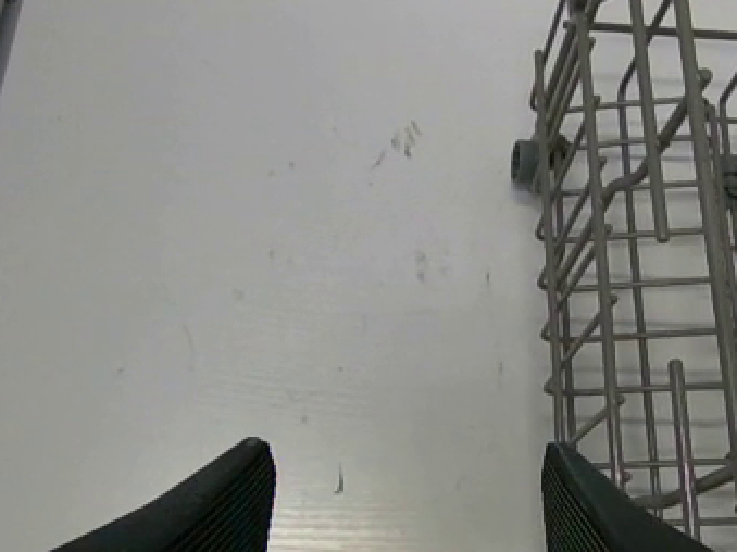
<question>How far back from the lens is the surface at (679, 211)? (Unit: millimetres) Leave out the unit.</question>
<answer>506</answer>
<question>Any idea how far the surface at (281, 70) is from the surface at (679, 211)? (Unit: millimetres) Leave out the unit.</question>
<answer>262</answer>
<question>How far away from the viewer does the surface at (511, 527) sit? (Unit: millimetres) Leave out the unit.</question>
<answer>435</answer>
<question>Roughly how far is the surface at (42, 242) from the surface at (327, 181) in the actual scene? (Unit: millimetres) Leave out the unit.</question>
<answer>166</answer>
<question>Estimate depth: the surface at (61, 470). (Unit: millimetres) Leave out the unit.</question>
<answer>448</answer>
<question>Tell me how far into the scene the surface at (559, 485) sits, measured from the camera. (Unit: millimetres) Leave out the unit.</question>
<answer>130</answer>
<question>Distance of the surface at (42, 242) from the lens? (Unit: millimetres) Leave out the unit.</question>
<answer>504</answer>
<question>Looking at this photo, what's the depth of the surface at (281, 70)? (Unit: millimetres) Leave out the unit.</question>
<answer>556</answer>
